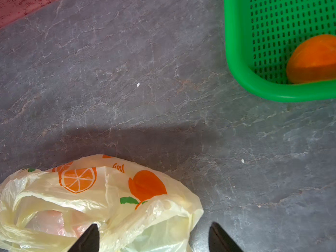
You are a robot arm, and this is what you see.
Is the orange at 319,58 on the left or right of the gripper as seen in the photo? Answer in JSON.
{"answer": "right"}
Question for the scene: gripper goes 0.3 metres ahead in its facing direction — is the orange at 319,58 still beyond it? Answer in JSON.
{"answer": false}
